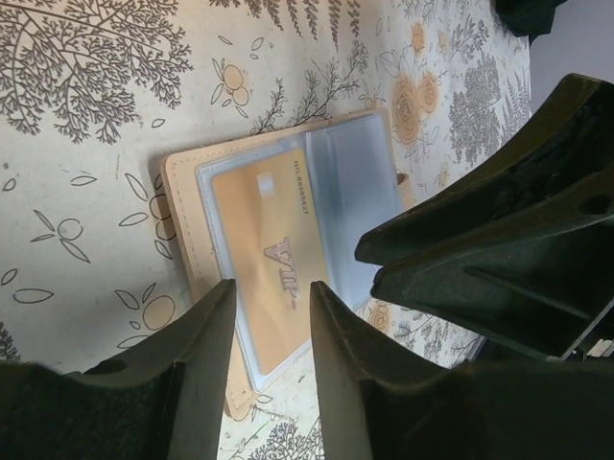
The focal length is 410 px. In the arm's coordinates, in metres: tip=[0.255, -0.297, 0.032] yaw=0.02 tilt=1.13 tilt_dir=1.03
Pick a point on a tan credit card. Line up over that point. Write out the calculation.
Tan credit card: pixel (264, 196)
Going straight down, the gripper lands at: (240, 282)
Offset right in the image ≈ 0.012 m
Offset up in the image ≈ 0.034 m
Image right, in the arm's axes = (cos(yaw), sin(yaw)) = (cos(0.02), sin(0.02)) = (1.000, 0.020)
Image up, in the arm's axes = (-sin(yaw), cos(yaw)) = (-0.020, 1.000)
Move = offset right * image right + offset up * image up = 0.012 * (1.000, 0.020) + 0.034 * (-0.020, 1.000) = (0.011, 0.034) m
New position = tip + move = (0.255, -0.297) + (0.011, 0.034) = (0.266, -0.263) m
Length of the move = sqrt(0.011^2 + 0.034^2) = 0.036 m
Lined up already (within 0.02 m)? 0.036 >= 0.02, so no
